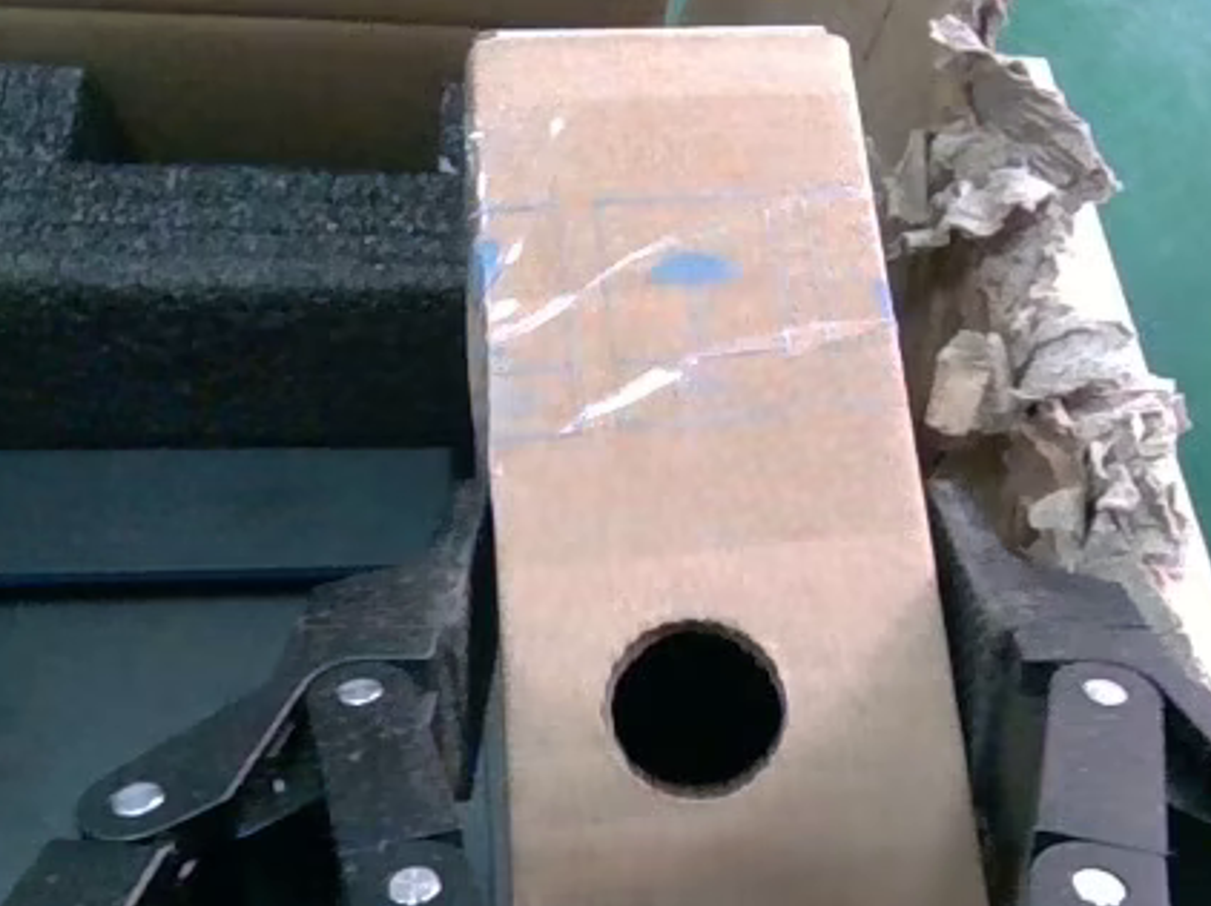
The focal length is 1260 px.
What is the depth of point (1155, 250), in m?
1.276
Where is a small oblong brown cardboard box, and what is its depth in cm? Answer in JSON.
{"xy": [693, 526], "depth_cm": 13.8}
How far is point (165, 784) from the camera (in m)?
0.104
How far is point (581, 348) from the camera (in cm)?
14.5
